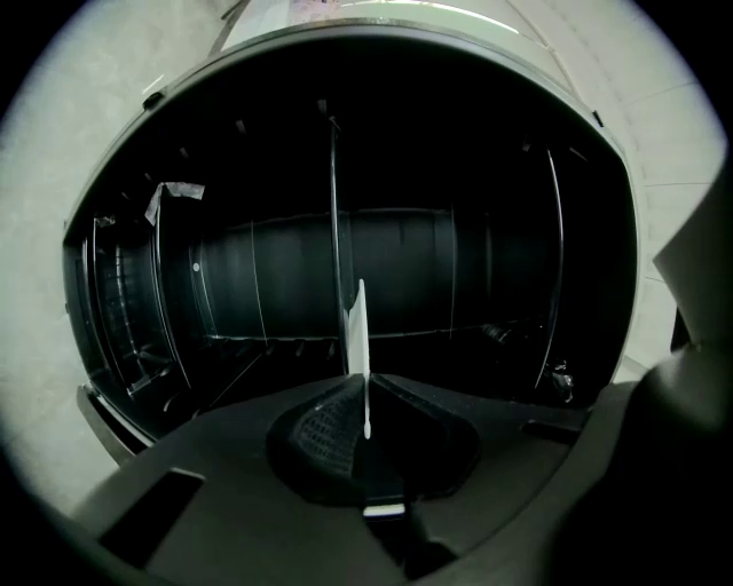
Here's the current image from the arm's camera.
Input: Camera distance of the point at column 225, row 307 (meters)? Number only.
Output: 0.381
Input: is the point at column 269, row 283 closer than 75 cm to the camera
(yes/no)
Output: yes
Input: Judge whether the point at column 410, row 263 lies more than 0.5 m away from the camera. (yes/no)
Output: no
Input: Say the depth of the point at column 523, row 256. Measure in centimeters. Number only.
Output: 34.9
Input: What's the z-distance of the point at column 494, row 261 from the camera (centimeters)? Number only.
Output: 35.5
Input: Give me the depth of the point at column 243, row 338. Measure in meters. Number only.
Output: 0.397
